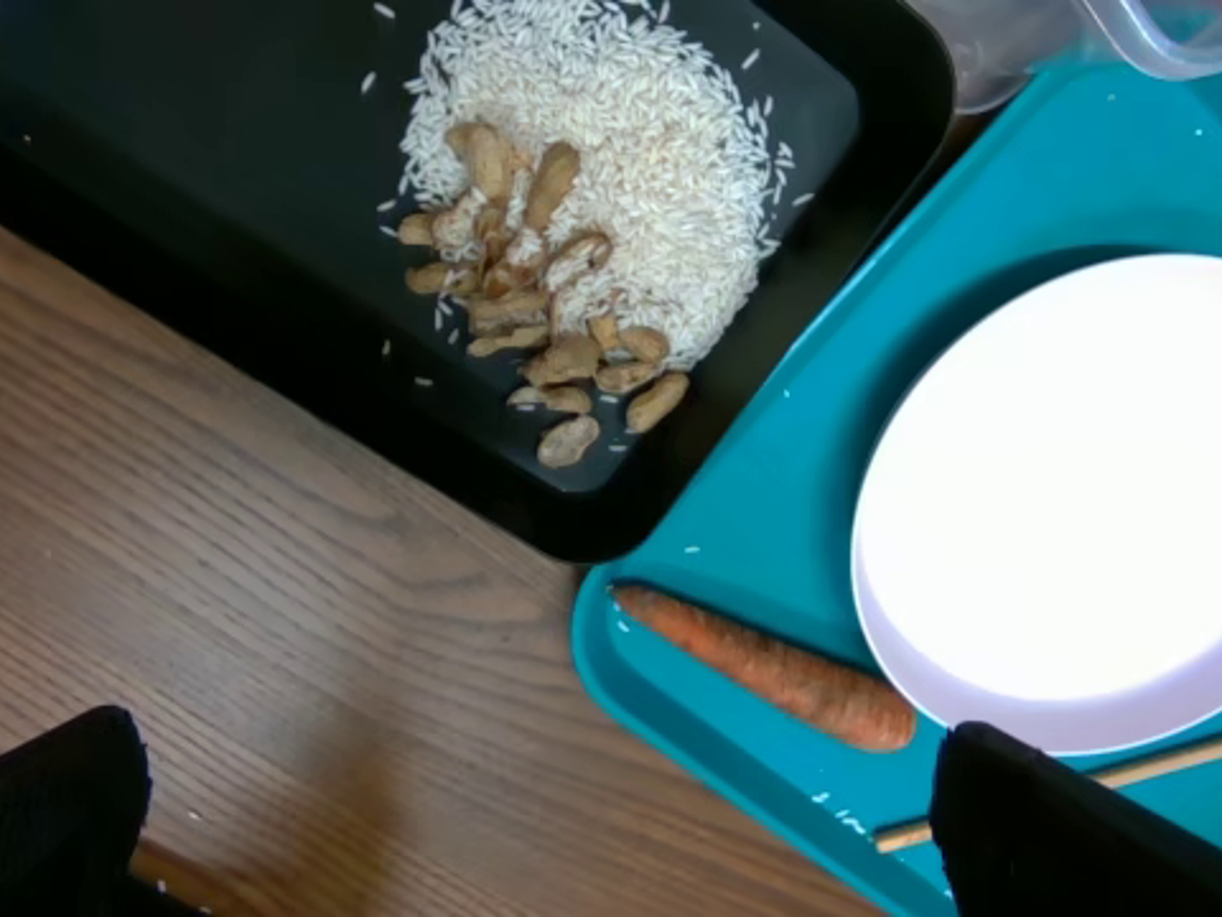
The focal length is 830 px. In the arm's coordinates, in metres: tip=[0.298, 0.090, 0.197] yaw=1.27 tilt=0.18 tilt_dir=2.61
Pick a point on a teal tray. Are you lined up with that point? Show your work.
Teal tray: at (1126, 164)
Spot straight below the gripper: (518, 399)
Error right in the picture ~ 0.203 m
Error up in the picture ~ 0.080 m
Picture right, in the arm's axes = (cos(yaw), sin(yaw)) = (cos(1.27), sin(1.27)) = (0.296, 0.955)
Picture up, in the arm's axes = (-sin(yaw), cos(yaw)) = (-0.955, 0.296)
Move = error right * picture right + error up * picture up = 0.203 * (0.296, 0.955) + 0.080 * (-0.955, 0.296) = (-0.016, 0.218) m
Target = tip + move = (0.298, 0.090) + (-0.016, 0.218) = (0.282, 0.308) m
Distance to move = sqrt((-0.016)**2 + 0.218**2) = 0.219 m
Lined up (within 0.02 m)? 0.219 >= 0.02, so no
